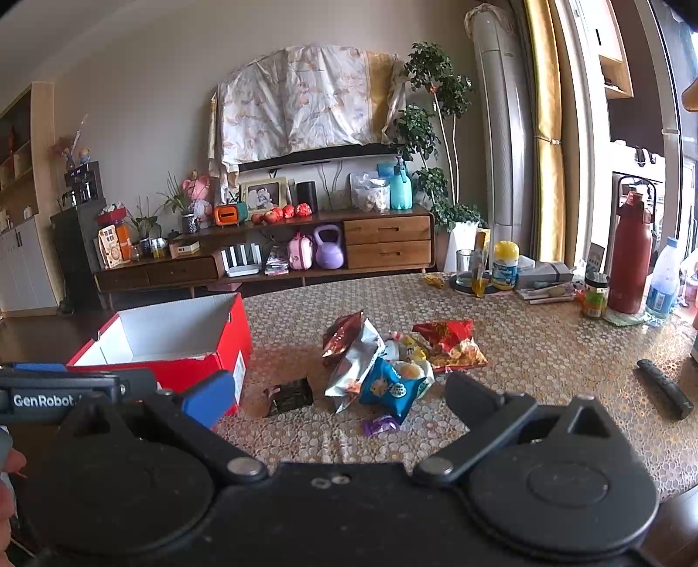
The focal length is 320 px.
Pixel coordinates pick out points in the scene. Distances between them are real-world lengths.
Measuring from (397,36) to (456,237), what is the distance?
1.407 meters

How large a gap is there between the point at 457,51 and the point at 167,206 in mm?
2380

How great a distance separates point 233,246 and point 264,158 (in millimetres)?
624

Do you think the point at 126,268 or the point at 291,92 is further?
the point at 126,268

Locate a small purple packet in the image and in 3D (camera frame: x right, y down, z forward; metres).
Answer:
[382,424], at (0.050, 0.157, 0.379)

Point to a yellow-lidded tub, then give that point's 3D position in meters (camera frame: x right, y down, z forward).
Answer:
[505, 266], at (0.379, -0.071, 0.686)

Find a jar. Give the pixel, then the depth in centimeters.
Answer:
(596, 297), 51.9 centimeters

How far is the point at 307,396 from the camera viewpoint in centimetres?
42.1

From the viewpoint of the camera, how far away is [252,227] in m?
1.910

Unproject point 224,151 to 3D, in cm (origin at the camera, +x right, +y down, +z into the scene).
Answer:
(-75.3, -93.9, 184.1)

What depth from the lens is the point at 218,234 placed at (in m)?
1.954

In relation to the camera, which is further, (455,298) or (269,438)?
(455,298)

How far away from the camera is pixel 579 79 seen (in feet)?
3.537

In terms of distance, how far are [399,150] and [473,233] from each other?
664mm

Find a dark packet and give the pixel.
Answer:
[290, 395]

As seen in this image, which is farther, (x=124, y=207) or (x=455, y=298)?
(x=124, y=207)

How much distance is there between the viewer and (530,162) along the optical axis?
1.521 metres

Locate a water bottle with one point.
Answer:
[663,284]

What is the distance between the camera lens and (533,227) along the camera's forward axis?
5.377 ft

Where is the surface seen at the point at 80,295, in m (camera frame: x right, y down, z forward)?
(-2.267, -0.014, 2.148)

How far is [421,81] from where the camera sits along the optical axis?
1564 mm

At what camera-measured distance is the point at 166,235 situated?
2.268m

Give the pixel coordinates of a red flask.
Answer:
(631,257)
